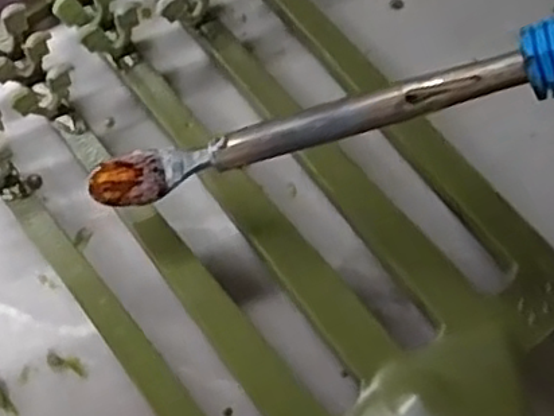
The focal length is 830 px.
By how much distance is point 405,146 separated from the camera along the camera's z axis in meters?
0.394

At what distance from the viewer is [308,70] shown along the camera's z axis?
42.2 centimetres

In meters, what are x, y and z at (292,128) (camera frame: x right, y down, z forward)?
(0.005, -0.030, 0.318)

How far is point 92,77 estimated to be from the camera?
414 millimetres

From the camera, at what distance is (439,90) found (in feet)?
0.993

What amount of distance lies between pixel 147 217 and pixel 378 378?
12.2cm

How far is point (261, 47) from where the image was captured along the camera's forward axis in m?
0.430

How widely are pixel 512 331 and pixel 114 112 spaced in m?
0.209

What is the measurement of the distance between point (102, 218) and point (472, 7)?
0.721ft

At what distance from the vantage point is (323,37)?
1.345 ft

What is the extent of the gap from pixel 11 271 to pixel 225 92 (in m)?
0.138

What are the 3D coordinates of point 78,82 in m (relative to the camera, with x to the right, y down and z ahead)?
(-0.102, -0.064, 0.413)

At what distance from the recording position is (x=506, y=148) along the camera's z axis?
0.432m

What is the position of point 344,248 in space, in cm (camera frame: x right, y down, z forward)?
(3.1, 1.9, 40.5)

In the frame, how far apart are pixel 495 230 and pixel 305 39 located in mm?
127

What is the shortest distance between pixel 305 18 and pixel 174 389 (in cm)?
19.1

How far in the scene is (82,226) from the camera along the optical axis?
1.291ft

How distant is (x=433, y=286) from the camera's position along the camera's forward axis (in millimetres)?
369
